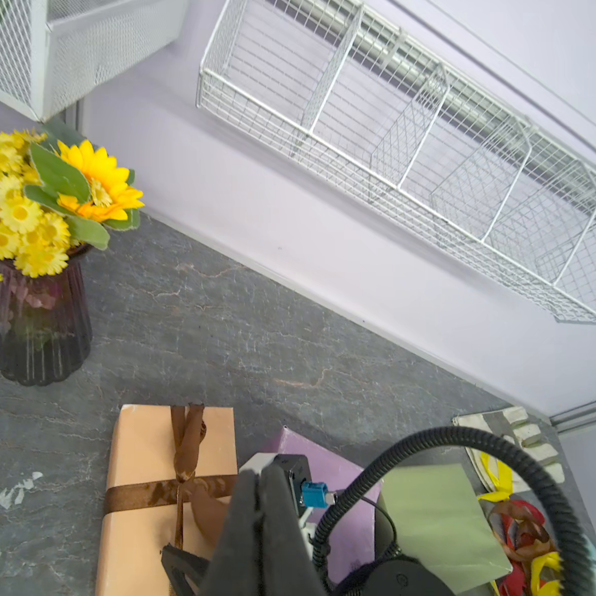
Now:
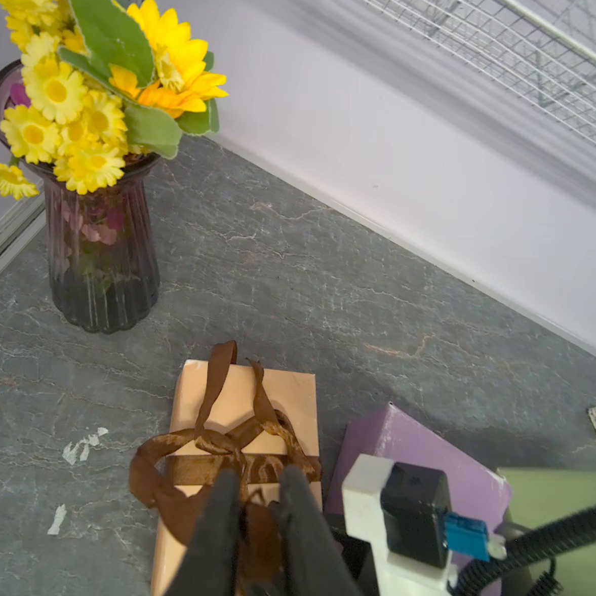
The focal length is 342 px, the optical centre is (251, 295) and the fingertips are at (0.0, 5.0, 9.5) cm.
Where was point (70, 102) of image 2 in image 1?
[30, 220]
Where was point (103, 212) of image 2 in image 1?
[45, 285]
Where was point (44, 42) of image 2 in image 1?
[11, 181]
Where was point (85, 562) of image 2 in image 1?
out of view
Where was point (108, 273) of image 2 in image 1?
[46, 331]
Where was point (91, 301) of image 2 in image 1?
[29, 358]
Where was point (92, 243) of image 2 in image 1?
[34, 308]
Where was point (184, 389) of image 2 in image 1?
[121, 430]
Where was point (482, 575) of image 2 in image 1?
[328, 524]
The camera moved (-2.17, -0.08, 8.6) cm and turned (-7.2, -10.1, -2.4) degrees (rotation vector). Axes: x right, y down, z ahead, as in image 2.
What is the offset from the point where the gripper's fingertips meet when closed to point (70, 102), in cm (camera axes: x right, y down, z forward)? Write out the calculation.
In image 1: (30, 220)
Lens distortion: small, but non-square pixels can throw off triangulation
Depth ≈ 15.0 cm
Right of the camera ≈ -8.0 cm
Down from the camera ≈ -8.0 cm
Offset = (right, down, depth) - fingertips = (-8.0, -8.0, 15.0) - (0.0, 5.0, 9.5) = (-8.0, -13.0, 5.5) cm
If I closed now, would that point be between the fingertips? no
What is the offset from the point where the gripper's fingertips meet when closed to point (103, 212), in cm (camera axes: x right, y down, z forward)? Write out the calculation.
In image 1: (45, 285)
Lens distortion: small, but non-square pixels can throw off triangulation
Depth ≈ 23.2 cm
Right of the camera ≈ -10.1 cm
Down from the camera ≈ -5.3 cm
Offset = (right, down, depth) - fingertips = (-10.1, -5.3, 23.2) - (0.0, 5.0, 9.5) = (-10.1, -10.3, 13.7) cm
If I closed now, would that point be between the fingertips? no
